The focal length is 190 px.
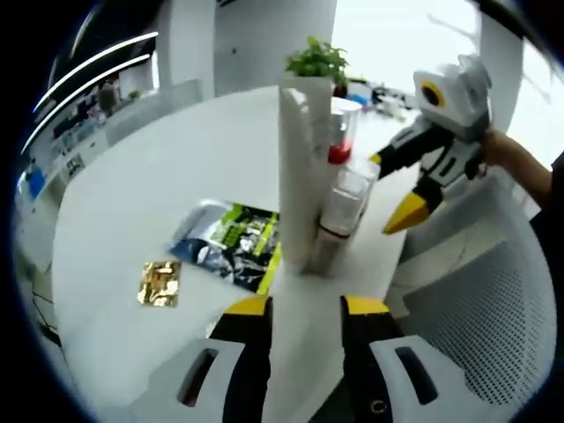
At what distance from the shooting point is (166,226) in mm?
238

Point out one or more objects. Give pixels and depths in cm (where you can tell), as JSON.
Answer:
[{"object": "gold foil packet", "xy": [160, 282], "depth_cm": 17.7}, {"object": "small clear-capped bottle", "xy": [339, 210]}, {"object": "white table", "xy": [176, 176], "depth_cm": 32.5}, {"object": "red-collared pump bottle", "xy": [339, 141], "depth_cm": 13.9}, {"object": "potted plant", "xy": [319, 62], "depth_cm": 70.7}, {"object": "tall white tube", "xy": [300, 176], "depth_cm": 10.7}]

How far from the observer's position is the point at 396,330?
66 millimetres

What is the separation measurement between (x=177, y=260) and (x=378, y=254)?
0.870 ft

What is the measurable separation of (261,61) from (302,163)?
282.3 centimetres

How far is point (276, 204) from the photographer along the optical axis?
281mm

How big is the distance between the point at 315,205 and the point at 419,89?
154mm

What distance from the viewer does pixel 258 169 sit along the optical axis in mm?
344

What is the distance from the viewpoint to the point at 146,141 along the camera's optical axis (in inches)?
18.93

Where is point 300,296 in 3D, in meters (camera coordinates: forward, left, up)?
(0.188, -0.001, -0.085)

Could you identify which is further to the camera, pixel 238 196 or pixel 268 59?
pixel 268 59

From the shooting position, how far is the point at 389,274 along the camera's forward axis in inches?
8.22

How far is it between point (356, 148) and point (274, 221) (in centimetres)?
31.6

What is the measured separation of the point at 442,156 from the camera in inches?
5.32

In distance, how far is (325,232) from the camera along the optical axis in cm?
14.9

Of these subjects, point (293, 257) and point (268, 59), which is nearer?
point (293, 257)

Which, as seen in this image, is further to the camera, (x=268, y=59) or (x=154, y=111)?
(x=268, y=59)

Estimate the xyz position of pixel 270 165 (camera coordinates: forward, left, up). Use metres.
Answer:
(0.358, 0.059, 0.102)
